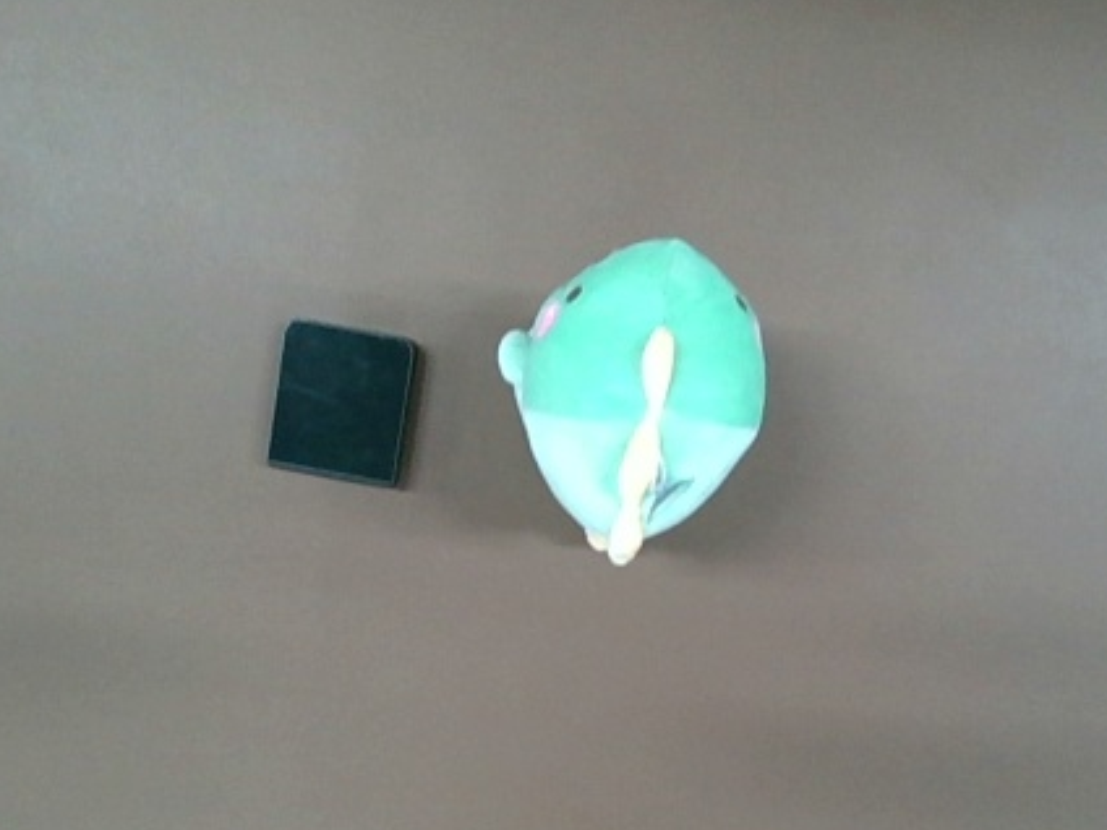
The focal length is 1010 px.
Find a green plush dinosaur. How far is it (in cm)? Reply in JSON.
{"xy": [635, 374], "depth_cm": 39.1}
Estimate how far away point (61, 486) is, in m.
0.576
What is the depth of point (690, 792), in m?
0.613
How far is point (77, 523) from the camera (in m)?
0.580
